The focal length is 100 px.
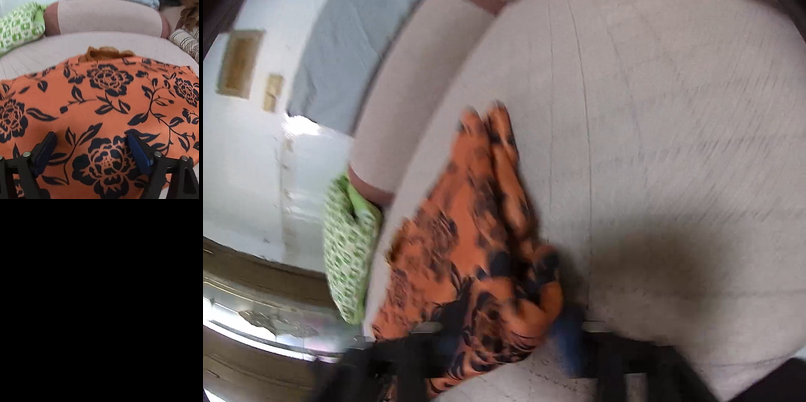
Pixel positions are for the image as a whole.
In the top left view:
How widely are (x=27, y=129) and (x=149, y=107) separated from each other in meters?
0.179

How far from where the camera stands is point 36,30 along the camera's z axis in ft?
1.102

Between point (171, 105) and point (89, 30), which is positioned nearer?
point (171, 105)

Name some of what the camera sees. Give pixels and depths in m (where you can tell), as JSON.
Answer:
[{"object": "pink bolster", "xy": [105, 17], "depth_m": 0.435}, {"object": "green checked pillow", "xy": [6, 35]}, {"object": "orange garment", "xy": [92, 107], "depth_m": 0.144}, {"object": "pale quilted bed", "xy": [27, 62], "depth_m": 0.268}]

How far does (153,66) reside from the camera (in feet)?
0.726

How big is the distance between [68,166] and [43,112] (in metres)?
0.082

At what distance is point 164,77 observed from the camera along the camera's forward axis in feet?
0.646

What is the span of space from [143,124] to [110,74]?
0.344ft

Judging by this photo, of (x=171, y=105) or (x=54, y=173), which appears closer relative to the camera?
(x=54, y=173)

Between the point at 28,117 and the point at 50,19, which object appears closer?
the point at 28,117

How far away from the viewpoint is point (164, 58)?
1.079 ft

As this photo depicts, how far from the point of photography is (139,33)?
0.511 meters

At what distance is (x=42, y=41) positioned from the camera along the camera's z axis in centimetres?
39.2

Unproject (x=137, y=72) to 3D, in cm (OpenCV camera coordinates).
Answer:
(7.7, -5.5, 19.7)

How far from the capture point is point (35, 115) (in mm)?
129

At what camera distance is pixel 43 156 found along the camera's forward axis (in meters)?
0.070

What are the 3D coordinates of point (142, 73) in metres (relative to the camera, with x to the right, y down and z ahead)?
(0.088, -0.052, 0.195)

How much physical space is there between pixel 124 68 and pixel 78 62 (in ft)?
0.325
